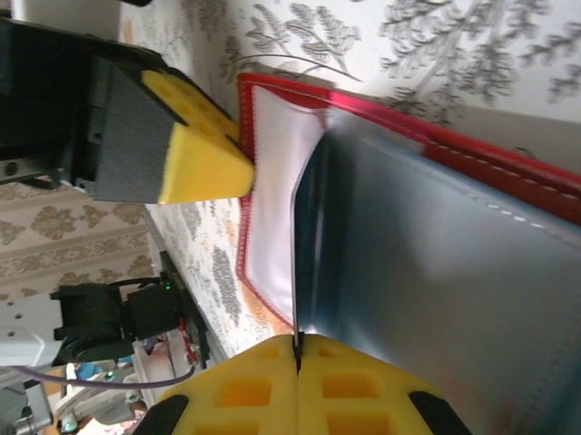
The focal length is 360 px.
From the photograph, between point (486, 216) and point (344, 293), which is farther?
point (344, 293)

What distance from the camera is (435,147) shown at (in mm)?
78

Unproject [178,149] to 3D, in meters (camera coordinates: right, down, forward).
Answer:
(-0.045, -0.026, 0.137)

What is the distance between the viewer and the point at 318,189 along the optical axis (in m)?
0.116

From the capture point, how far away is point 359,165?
0.099m

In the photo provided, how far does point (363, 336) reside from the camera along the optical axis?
11.3 cm

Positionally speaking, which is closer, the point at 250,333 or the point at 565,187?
the point at 565,187

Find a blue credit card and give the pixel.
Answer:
(436, 273)

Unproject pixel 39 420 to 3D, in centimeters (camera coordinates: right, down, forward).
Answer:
(-58.0, 46.4, 80.2)

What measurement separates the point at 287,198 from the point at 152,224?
21.54 inches

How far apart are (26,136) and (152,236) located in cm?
53.8

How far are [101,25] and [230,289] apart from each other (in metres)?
0.179

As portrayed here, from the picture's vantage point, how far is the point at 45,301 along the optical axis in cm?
37.7

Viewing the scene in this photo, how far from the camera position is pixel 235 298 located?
0.834ft

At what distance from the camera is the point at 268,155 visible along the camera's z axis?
0.468 ft

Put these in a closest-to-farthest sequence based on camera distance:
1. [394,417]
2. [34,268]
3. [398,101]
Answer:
[394,417] → [398,101] → [34,268]

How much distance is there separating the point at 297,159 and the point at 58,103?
0.331 ft

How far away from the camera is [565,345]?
62mm
